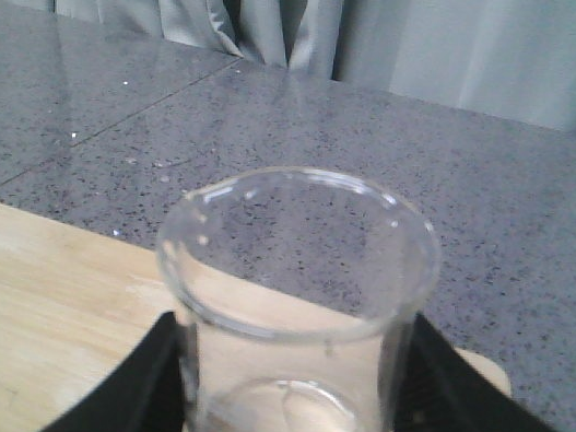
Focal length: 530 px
Which is further into the scene, the surface at column 416, row 81 or the board seen at column 40, row 306? The surface at column 416, row 81 lies farther out.
Along the viewing direction, how far away is the surface at column 258, row 124? Looks like 0.357 m.
Estimate the camera's range to the surface at column 317, row 418. Somewhere near 0.108 m.
Which is closer to the camera if you compare the surface at column 409, row 349 and the surface at column 129, row 98? Pretty sure it's the surface at column 409, row 349.
How far is the surface at column 334, row 401 from where the picture was taken? Roughly 0.106 m.
Range to the surface at column 560, row 315? The surface at column 560, row 315 sits about 0.219 m away.
In the actual world, the board seen at column 40, row 306 is how far from the surface at column 317, row 418? 0.091 m
Can you estimate how far the surface at column 416, row 81 is from the surface at column 129, row 98? Straight line: 0.257 m.
